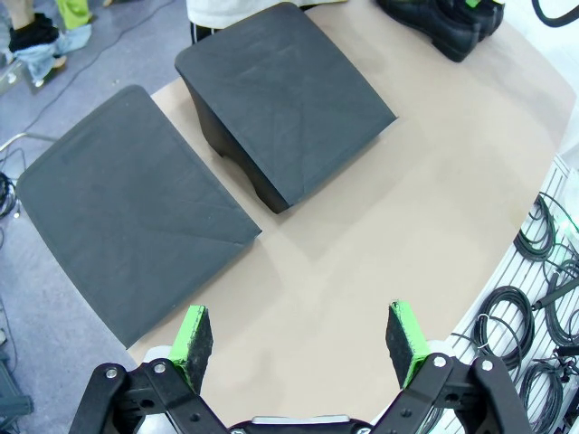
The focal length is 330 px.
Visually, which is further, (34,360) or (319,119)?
(34,360)

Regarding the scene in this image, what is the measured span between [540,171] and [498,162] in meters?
0.126

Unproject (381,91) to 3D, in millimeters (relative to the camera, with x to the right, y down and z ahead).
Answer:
(165, -226, 535)

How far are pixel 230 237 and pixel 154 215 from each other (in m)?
0.091

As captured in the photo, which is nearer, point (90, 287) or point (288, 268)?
point (90, 287)

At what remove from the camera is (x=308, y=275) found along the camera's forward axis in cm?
43.0

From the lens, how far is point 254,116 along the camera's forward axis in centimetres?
39.5

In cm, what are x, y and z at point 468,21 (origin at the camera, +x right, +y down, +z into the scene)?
(37.3, -41.1, 51.4)

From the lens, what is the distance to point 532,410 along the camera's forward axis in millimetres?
504

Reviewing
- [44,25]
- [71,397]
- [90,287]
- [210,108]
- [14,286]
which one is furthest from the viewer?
[44,25]

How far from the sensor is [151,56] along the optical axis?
1627 millimetres

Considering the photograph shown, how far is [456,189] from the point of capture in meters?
0.490

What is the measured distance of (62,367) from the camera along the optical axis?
43.59 inches

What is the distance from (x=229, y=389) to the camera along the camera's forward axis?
1.235 ft

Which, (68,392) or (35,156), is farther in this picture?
(35,156)

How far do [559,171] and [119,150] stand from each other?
1059 millimetres

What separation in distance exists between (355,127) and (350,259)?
0.598ft

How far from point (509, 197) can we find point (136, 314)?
2.016 ft

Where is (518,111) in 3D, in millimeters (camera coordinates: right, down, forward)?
(510, -238, 567)

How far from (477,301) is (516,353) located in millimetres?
161

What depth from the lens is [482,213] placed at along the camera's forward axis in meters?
0.482

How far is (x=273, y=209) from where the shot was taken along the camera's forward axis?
44.2 cm

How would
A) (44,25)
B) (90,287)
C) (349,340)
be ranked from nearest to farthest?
(90,287) < (349,340) < (44,25)
